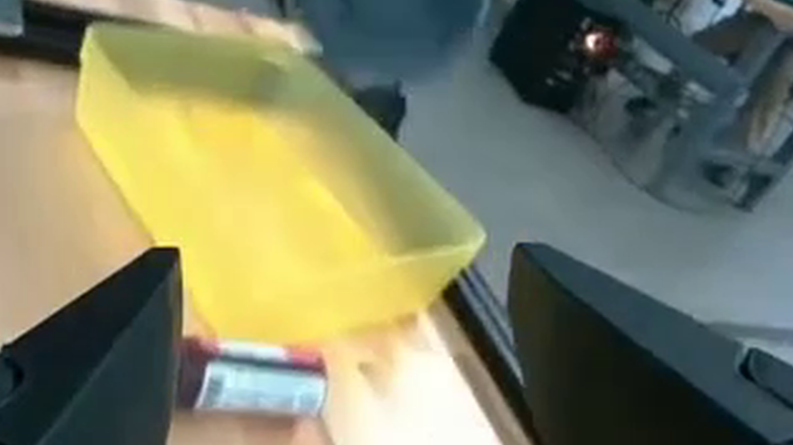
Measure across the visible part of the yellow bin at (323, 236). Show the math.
True size: about 27.7 cm
Edge pixels: (91, 31), (390, 319)
Apparent size = sqrt((390 - 91)^2 + (319 - 31)^2) = 415 px
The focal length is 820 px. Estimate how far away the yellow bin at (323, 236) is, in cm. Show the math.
Depth = focal length * true size / apparent size = 820 * 27.7 / 415 = 54.7 cm
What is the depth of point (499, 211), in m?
2.649
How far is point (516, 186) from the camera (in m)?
2.863
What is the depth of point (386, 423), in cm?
45.0
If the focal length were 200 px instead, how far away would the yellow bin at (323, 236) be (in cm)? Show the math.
Depth = focal length * true size / apparent size = 200 * 27.7 / 415 = 13.3 cm
